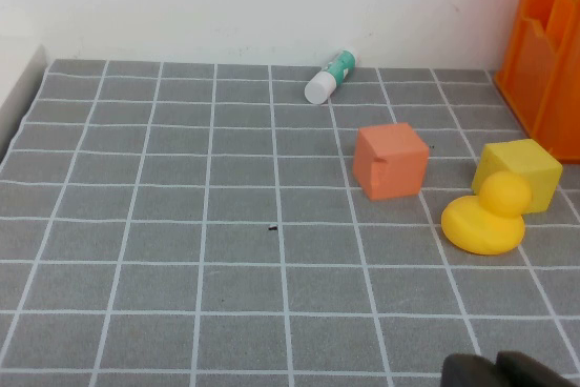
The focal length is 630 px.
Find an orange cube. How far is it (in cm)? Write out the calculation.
Position in the image: (392, 155)
Opposite edges: (354, 161), (427, 161)
Apparent span = 427 - 354 = 73 px
Actual span ≈ 5.0 cm
Depth = focal length × actual span / apparent span = 630 × 5.0 / 73 = 43.2 cm
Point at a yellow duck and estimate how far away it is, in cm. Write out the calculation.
Position in the image: (482, 223)
Opposite edges: (478, 196), (513, 248)
Apparent span = √((513 - 478)² + (248 - 196)²) = 63 px
Actual span ≈ 3.7 cm
Depth = focal length × actual span / apparent span = 630 × 3.7 / 63 = 37.0 cm
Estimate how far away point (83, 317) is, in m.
0.34
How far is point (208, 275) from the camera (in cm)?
37.1
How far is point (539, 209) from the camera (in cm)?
42.0
